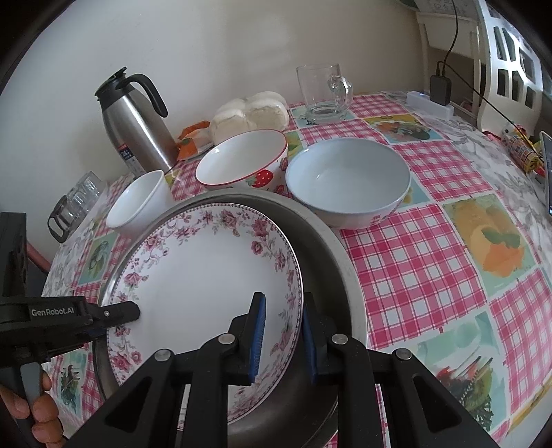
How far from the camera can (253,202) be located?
165 millimetres

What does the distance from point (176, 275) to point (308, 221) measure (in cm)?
13.0

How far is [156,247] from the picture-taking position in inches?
7.23

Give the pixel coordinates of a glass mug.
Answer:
(324,92)

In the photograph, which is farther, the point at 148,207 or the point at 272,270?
the point at 148,207

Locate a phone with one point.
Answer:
[546,172]

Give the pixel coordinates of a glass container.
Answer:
(72, 203)

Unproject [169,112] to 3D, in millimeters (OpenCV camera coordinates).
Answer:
(-308, -369, 454)

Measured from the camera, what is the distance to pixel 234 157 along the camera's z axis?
26.3 centimetres

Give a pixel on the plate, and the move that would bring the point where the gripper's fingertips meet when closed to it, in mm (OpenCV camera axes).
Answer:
(206, 275), offset (-63, -9, 43)

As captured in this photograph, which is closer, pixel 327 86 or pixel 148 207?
pixel 148 207

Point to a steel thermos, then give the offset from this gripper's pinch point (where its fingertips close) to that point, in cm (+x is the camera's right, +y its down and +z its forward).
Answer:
(135, 120), offset (-29.5, -28.6, 17.4)

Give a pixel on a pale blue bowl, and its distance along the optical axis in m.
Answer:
(348, 179), 0.203 m

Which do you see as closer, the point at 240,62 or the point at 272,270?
the point at 272,270

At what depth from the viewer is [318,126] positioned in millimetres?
346

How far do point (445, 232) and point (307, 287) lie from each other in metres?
0.162

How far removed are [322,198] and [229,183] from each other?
0.088 metres

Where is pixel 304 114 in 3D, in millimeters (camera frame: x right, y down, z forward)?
(53, -280, 400)

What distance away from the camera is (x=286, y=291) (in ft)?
0.436

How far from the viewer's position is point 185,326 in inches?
5.92

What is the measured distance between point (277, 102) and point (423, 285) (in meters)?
0.356

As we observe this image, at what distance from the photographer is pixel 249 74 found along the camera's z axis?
0.415 meters

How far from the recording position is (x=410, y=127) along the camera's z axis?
28.3cm
